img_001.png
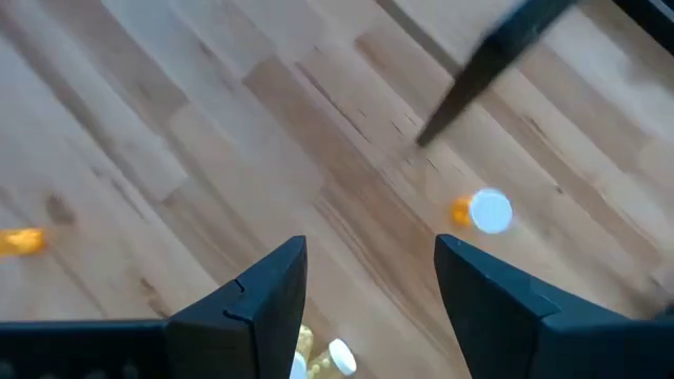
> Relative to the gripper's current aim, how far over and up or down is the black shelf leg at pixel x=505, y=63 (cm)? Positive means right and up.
(4.6, 5.5)
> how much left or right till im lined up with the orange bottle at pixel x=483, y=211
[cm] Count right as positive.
8.0
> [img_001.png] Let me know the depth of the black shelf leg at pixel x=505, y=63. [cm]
11.9
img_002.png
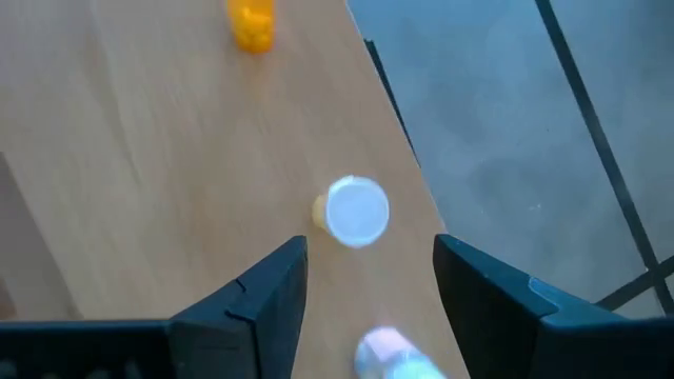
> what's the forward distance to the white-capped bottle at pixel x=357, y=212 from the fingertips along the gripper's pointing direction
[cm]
2.7
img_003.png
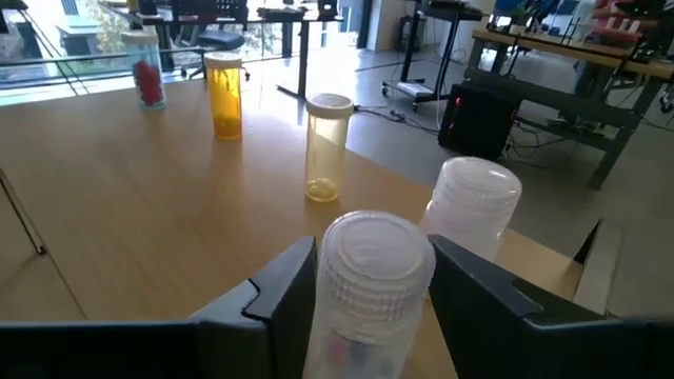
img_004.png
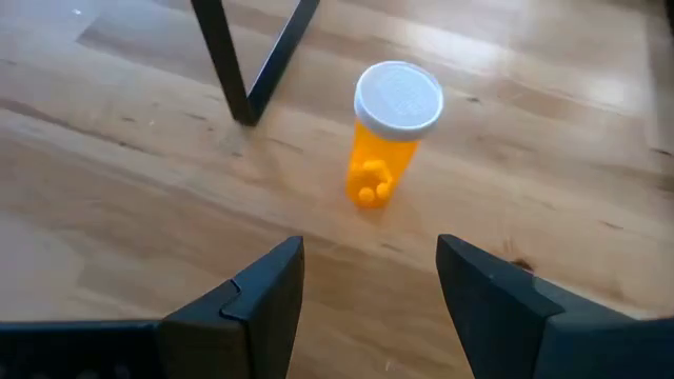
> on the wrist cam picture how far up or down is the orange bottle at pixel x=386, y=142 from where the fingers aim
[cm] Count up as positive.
3.3
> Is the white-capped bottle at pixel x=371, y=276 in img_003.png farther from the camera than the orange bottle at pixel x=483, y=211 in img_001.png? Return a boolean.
False
